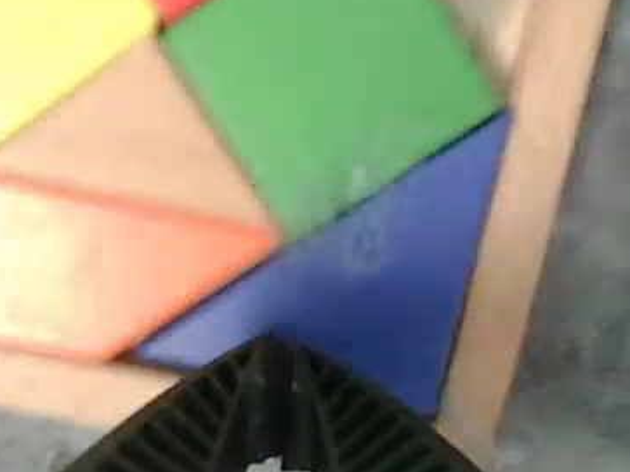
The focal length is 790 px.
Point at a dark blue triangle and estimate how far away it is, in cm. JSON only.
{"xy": [370, 285], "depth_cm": 12.0}
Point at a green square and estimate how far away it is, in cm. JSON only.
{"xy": [325, 58], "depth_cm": 11.3}
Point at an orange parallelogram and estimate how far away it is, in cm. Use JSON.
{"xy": [32, 268], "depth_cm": 12.2}
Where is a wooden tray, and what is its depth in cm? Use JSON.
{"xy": [547, 134], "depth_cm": 11.4}
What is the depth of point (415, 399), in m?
0.123
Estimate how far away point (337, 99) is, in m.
0.113
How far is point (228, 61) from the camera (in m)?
0.113
